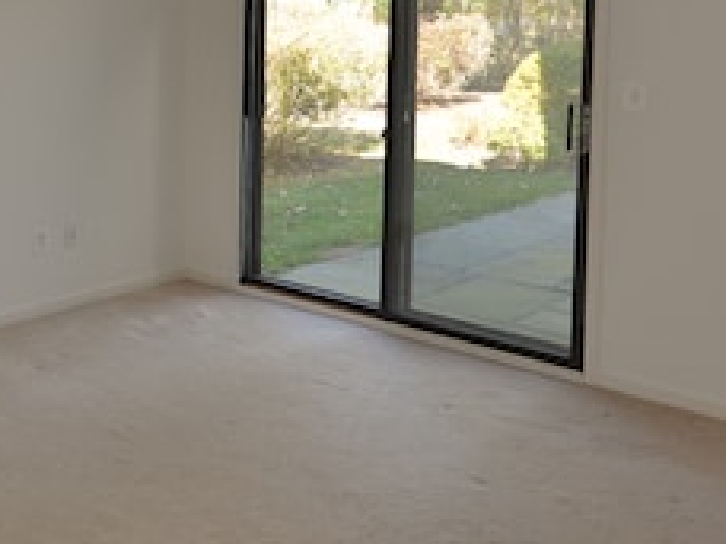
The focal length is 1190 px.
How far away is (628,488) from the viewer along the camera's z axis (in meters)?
3.91

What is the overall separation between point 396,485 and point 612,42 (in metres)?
1.94

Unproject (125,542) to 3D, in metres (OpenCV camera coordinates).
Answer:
(-0.64, 0.73, 3.20)

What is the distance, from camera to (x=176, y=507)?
345 cm

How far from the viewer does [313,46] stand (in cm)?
561

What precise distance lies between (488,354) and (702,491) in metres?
1.34

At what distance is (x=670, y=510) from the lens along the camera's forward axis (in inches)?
148

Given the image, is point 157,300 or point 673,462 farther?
point 157,300

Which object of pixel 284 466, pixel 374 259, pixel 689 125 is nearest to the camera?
pixel 284 466

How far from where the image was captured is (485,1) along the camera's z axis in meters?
4.99

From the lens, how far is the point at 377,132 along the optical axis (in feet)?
17.8

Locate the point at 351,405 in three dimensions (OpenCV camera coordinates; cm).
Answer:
(-5, 48, 444)

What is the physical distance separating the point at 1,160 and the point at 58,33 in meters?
0.66

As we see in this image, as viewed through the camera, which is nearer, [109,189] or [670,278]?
[670,278]

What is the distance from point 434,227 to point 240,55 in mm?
1302

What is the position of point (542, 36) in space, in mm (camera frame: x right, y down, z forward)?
(693, -936, 4873)

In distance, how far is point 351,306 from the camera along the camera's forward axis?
221 inches

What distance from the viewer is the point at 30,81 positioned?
5014mm

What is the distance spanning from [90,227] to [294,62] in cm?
126

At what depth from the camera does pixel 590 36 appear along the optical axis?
474 cm

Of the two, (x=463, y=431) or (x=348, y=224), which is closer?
(x=463, y=431)

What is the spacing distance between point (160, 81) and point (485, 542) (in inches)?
125

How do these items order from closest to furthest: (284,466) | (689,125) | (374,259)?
(284,466) → (689,125) → (374,259)
